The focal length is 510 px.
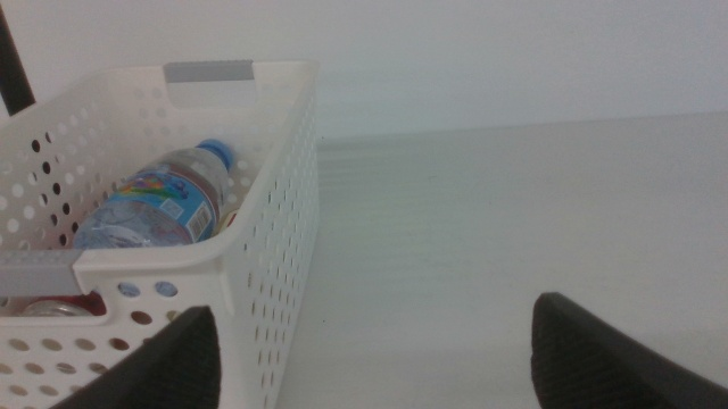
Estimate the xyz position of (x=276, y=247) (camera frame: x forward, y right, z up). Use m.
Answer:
(0.286, -0.052, -0.023)

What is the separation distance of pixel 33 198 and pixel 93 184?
2.60 inches

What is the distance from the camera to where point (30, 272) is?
0.191 m

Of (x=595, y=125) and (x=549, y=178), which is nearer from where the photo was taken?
(x=549, y=178)

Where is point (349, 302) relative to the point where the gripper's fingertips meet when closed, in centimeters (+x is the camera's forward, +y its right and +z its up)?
(26.3, -1.9, -4.3)

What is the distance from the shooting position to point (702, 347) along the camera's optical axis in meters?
0.316

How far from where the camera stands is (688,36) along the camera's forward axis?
1.950ft

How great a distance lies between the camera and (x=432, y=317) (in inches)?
14.18

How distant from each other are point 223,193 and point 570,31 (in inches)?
17.18

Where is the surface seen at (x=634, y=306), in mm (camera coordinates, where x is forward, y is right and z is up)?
(353, 180, -68)

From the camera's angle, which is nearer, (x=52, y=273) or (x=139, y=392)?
(x=139, y=392)

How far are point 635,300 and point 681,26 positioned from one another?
39.6cm

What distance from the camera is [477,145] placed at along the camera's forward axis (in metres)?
0.611

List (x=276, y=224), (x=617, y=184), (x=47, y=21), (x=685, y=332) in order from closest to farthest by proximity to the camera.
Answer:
1. (x=276, y=224)
2. (x=685, y=332)
3. (x=617, y=184)
4. (x=47, y=21)

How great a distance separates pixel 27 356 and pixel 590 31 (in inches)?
23.83

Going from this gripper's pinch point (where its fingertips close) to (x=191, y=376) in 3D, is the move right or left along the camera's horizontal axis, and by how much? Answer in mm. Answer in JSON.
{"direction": "left", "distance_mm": 37}

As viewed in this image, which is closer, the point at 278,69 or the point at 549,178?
the point at 278,69

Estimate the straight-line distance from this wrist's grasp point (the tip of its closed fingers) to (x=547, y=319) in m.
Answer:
0.035

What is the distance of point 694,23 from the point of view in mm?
586

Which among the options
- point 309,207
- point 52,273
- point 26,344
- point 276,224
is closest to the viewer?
point 52,273

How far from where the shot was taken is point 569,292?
1.215ft

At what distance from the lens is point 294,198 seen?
32.9cm

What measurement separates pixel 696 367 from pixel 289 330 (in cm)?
24.8

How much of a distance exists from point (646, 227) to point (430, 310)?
0.207m

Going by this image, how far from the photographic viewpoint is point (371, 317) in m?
0.366

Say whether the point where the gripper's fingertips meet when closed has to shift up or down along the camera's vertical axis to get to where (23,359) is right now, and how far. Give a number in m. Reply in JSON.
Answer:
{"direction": "down", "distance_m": 0.039}

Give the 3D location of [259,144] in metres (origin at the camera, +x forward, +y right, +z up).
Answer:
(0.451, -0.097, 0.054)
